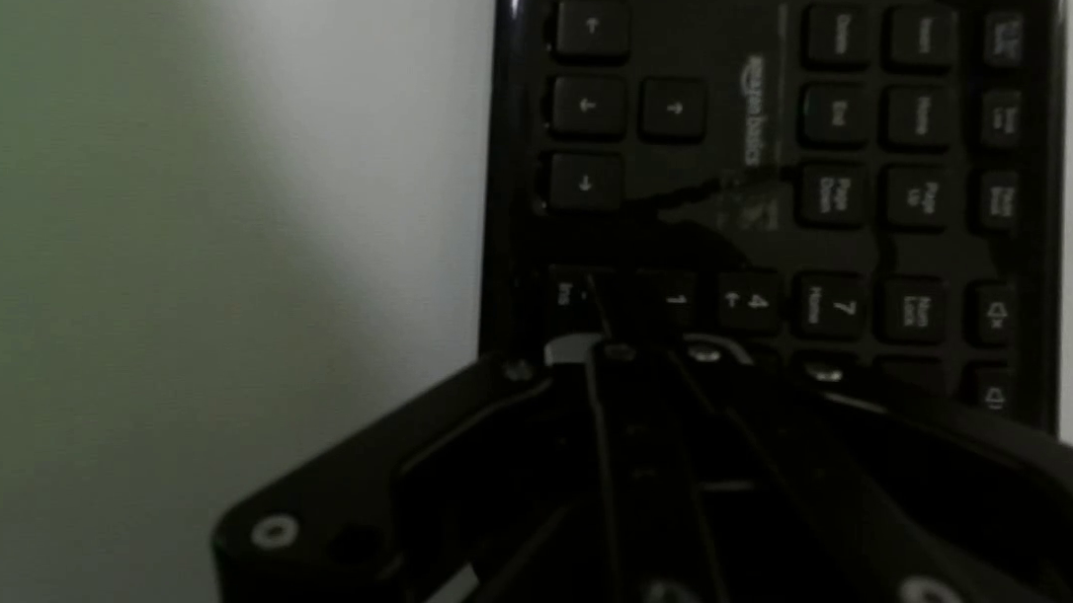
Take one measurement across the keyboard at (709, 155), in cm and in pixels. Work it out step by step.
True span: about 13.6 cm
Edge pixels: (490, 151), (1061, 162)
Apparent span = sqrt((1061 - 490)^2 + (162 - 151)^2) = 571 px
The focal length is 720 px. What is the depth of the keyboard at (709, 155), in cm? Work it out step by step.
Depth = focal length * true span / apparent span = 720 * 13.6 / 571 = 17.1 cm
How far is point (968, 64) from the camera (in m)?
0.174
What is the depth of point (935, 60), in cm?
17.1
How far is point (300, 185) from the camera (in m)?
0.183
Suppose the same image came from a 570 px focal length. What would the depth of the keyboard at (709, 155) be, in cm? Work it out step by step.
Depth = focal length * true span / apparent span = 570 * 13.6 / 571 = 13.6 cm
